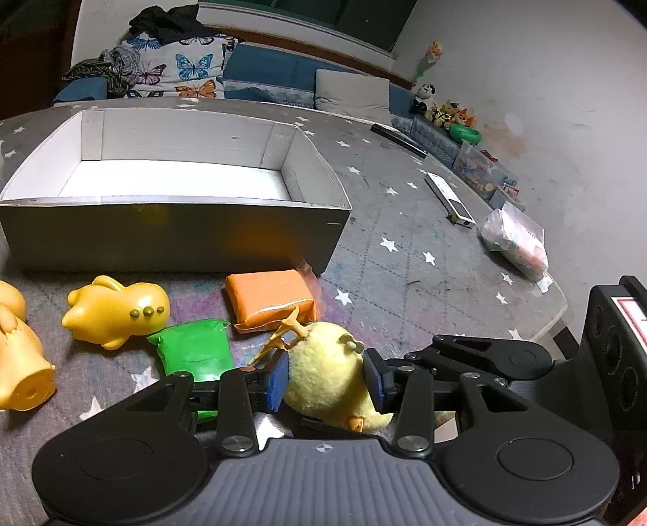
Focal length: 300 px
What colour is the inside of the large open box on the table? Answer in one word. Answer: White
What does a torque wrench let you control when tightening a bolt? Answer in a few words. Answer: How much turning force is applied
Checking: how far is the green packet near (x=194, y=352) from the yellow plastic animal toy near (x=117, y=311)? (Unit: cm) Return JSON. Answer: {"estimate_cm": 5.3}
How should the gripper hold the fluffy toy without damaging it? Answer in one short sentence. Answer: Close gently around its round body and avoid pulling on its thin legs.
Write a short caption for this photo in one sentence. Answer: A robot gripper reaches for a plush chick on a star-patterned table beside an open box.
